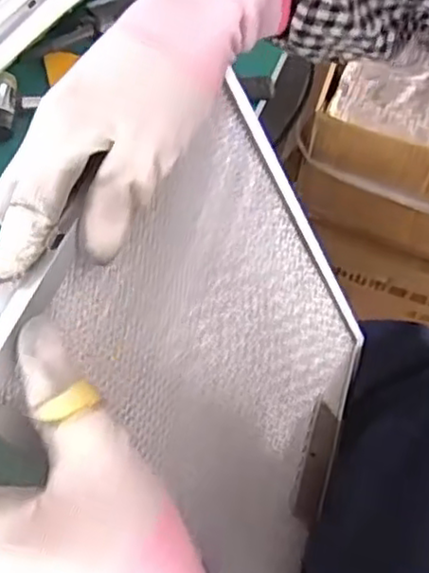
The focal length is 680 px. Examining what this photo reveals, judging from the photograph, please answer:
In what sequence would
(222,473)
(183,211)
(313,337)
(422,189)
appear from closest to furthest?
1. (183,211)
2. (222,473)
3. (313,337)
4. (422,189)

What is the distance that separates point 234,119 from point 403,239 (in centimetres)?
42.2

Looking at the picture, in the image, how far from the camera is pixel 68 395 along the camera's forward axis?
9.72 inches

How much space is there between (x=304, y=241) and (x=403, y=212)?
0.295m

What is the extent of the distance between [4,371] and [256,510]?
10.38 inches

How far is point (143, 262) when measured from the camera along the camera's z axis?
0.341m

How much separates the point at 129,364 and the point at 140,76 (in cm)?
13.6

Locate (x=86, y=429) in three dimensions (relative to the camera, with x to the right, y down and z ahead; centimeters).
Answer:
(-4.6, 5.0, 24.8)

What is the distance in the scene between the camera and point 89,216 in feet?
0.931

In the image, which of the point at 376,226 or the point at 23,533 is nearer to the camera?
the point at 23,533

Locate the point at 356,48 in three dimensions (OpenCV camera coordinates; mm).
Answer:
(69, -117, 331)

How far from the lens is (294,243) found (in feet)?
1.653

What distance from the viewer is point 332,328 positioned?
566 millimetres

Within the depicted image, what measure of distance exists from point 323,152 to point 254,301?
14.06 inches

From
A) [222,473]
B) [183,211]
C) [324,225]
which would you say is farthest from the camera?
[324,225]

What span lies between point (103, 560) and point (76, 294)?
0.108 metres

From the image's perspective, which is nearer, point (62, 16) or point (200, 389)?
point (200, 389)

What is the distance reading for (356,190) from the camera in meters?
0.774

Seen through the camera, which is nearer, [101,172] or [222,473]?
[101,172]

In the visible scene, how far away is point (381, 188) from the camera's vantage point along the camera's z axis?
757 mm

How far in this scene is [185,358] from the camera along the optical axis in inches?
14.96

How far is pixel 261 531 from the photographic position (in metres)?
0.471

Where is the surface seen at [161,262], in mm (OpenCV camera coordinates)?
(-28, -13, 356)
